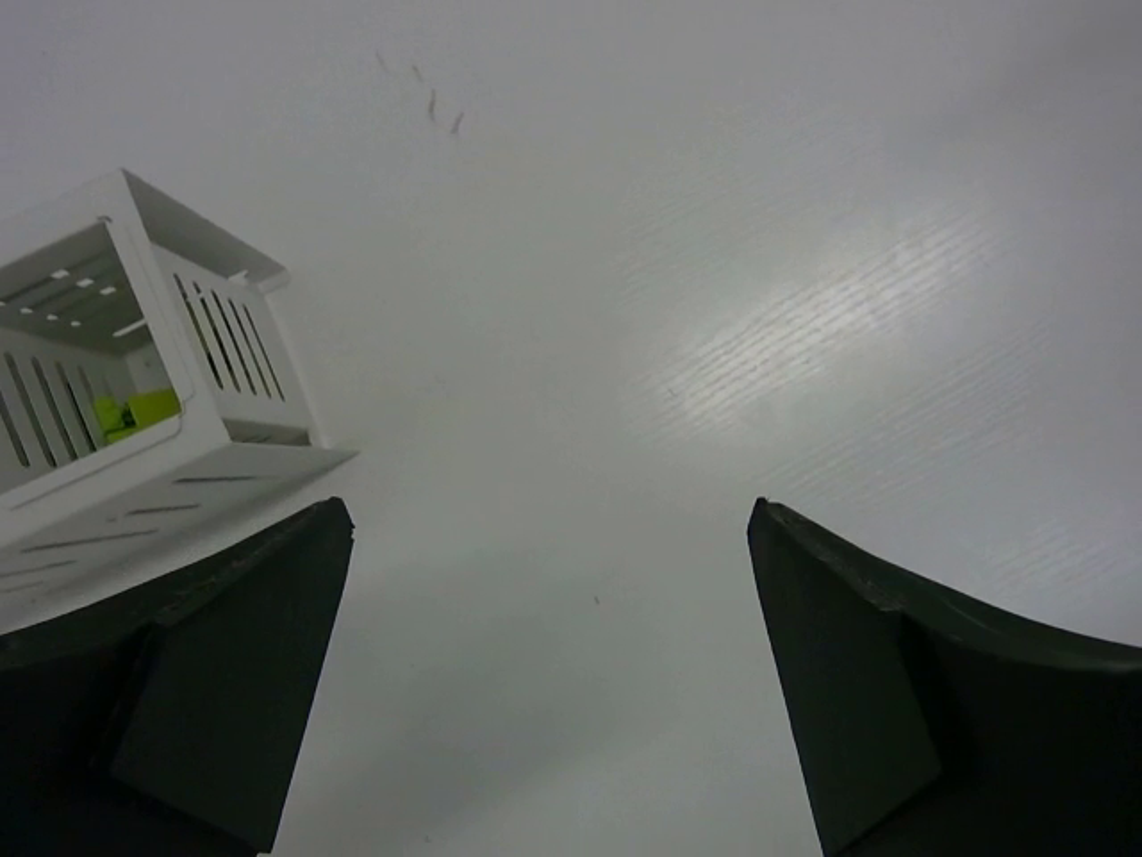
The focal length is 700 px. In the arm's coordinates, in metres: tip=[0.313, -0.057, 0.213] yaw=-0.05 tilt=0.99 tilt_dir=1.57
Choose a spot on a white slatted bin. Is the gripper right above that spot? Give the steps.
White slatted bin: at (84, 338)
Where the gripper would land: (595, 515)
Offset right in the image ≈ -0.225 m
Offset up in the image ≈ 0.081 m
Image right, in the arm's axes = (cos(yaw), sin(yaw)) = (cos(-0.05), sin(-0.05)) = (0.999, -0.050)
Image up, in the arm's axes = (-sin(yaw), cos(yaw)) = (0.050, 0.999)
Move = offset right × image right + offset up × image up = -0.225 × (0.999, -0.050) + 0.081 × (0.050, 0.999) = (-0.221, 0.092) m
Target = tip + move = (0.313, -0.057) + (-0.221, 0.092) = (0.092, 0.035) m
Distance to move = √((-0.221)² + 0.092²) = 0.239 m
Lined up (within 0.02 m)? 0.239 ≥ 0.02, so no
